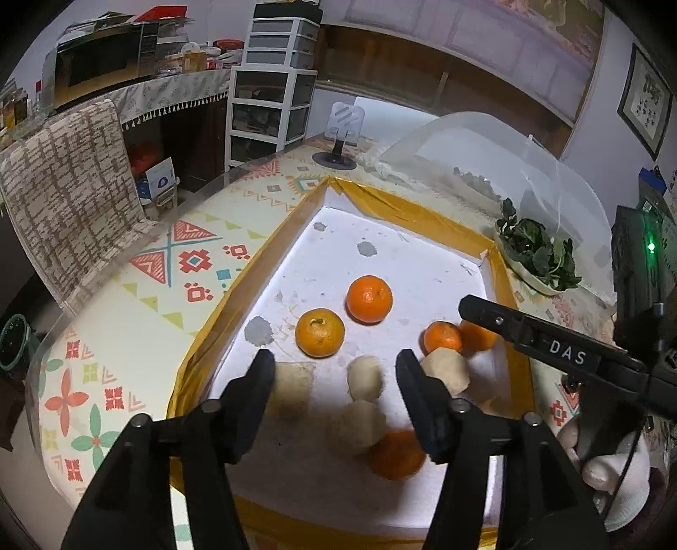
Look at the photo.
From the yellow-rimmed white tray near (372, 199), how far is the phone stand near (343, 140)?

0.169 metres

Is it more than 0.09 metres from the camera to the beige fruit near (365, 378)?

yes

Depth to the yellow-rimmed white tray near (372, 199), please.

0.297 metres

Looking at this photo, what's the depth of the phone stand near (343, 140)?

0.386 metres

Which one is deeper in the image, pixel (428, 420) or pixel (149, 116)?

pixel (149, 116)

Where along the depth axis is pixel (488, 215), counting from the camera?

0.440 metres

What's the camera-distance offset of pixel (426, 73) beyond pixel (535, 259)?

0.745 metres

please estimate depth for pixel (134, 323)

0.161 metres

